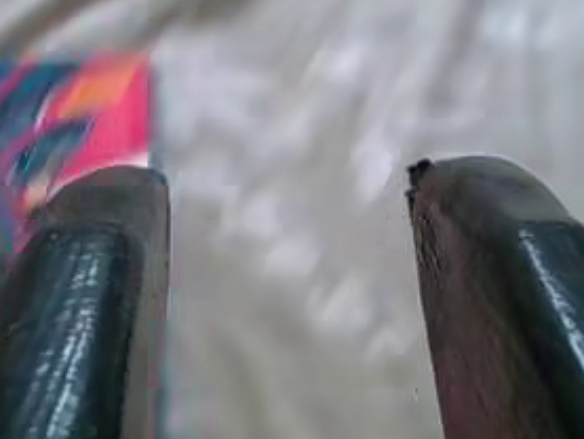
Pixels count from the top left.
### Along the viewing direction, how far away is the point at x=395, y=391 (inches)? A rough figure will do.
13

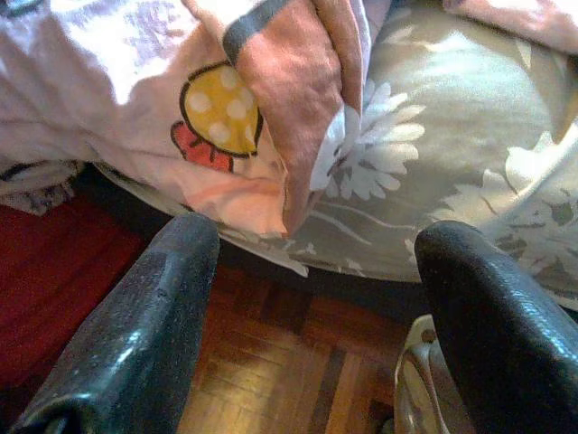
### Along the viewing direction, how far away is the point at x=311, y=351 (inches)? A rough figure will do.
23

